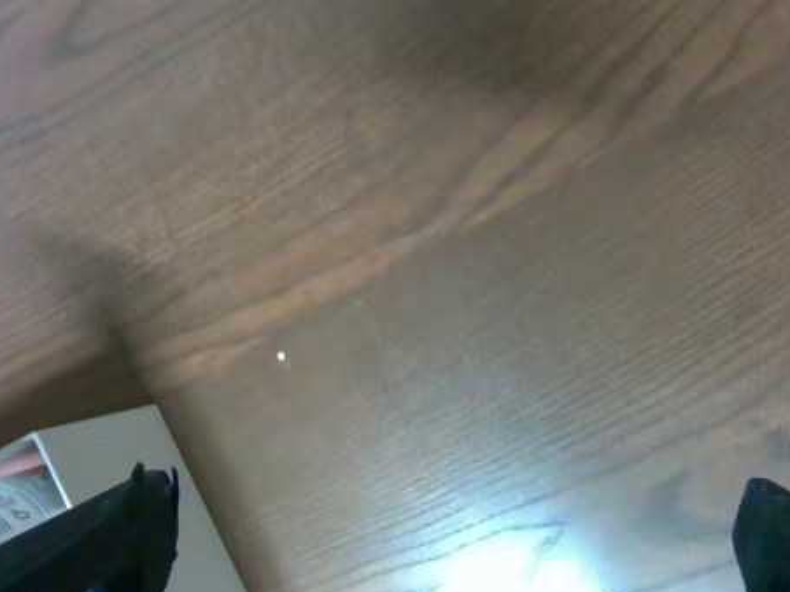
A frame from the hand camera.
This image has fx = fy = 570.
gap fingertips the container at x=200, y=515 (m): 0.313
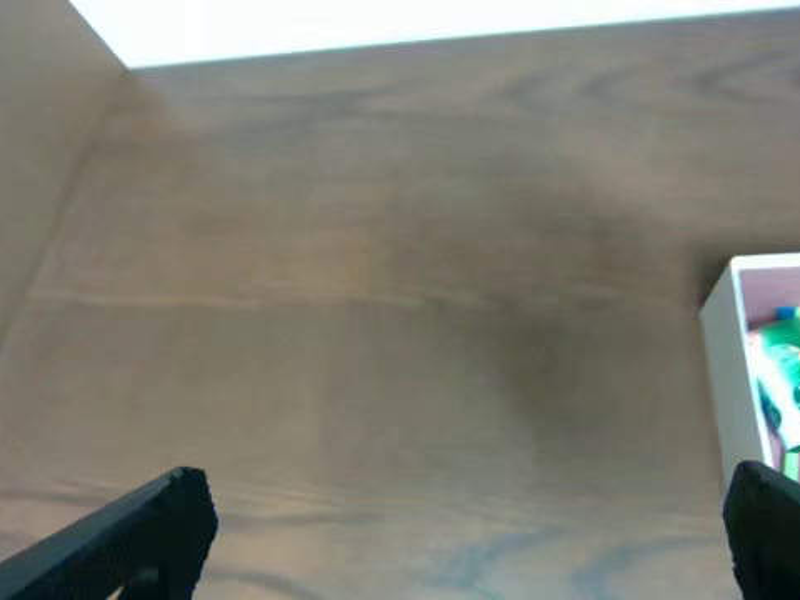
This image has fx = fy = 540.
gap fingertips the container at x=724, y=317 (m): 0.349
